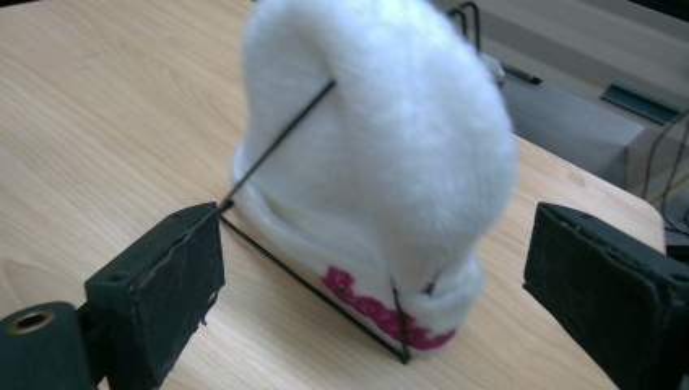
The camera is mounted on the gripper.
Checking: how far is the beanie at (381, 163) from my camera right now?
13.8 cm
how much deeper in the frame is the spot at (114, 155) than the spot at (342, 335)
6.7 cm
Between the spot at (335, 164) and the spot at (34, 124), which is at greater depth?
The spot at (34, 124)
Compute the depth of the spot at (587, 324) in camera coordinates.
7.4 cm
Estimate the real-world distance between the spot at (234, 215) and the beanie at (381, 163).
19.7 cm
Give an estimate of the distance between the spot at (433, 229) and the spot at (587, 324).
7.3 cm
